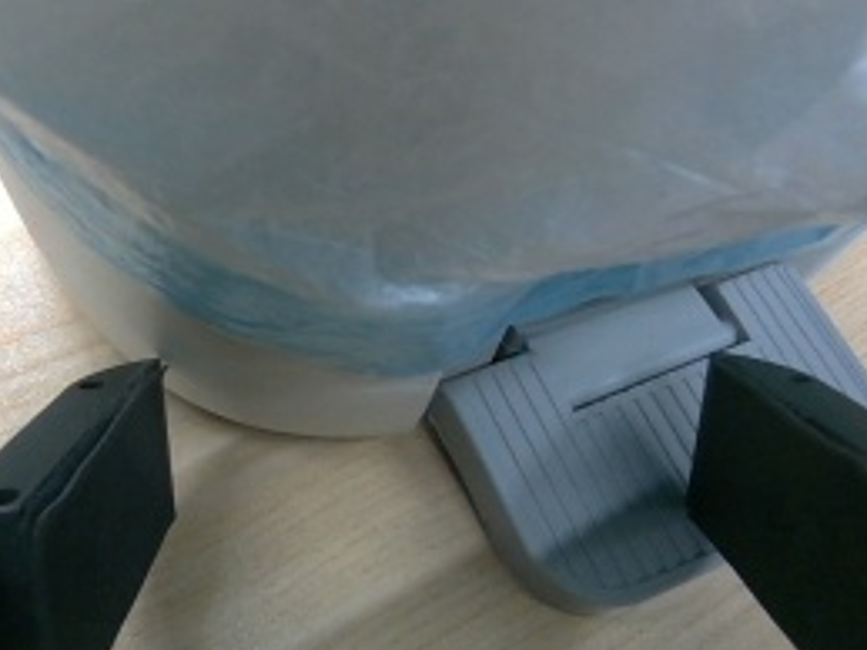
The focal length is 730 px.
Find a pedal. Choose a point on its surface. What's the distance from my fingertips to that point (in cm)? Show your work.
Where the fingertips would meet: pixel (437, 397), depth: about 11.4 cm
Pedal: pixel (604, 484), depth: about 10.7 cm
Ahead = object depth - fingertip depth = 10.7 - 11.4 = -0.7 cm
Right of the fingertips: about 2.4 cm
Down from the fingertips: about 1.2 cm
Total distance = sqrt(ahead^2 + right^2 + down^2) = sqrt((-0.7)^2 + 2.4^2 + 1.2^2) = 2.8 cm
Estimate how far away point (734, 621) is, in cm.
10.9
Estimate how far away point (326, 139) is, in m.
0.05
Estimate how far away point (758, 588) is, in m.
0.08
